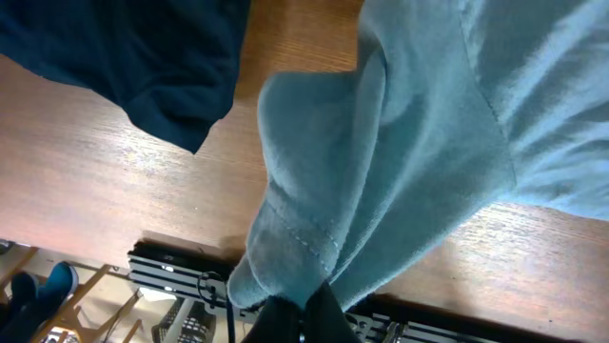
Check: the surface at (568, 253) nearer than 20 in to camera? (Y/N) Y.
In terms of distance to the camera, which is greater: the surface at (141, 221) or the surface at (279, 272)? The surface at (141, 221).
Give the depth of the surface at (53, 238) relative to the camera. Approx. 15.9 in.
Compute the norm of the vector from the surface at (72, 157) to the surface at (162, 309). Approx. 70.3 in.
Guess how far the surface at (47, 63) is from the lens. Approx. 8.7 in.
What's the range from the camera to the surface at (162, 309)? Approx. 70.7 in.
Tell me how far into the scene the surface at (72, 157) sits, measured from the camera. Approx. 12.8 in.
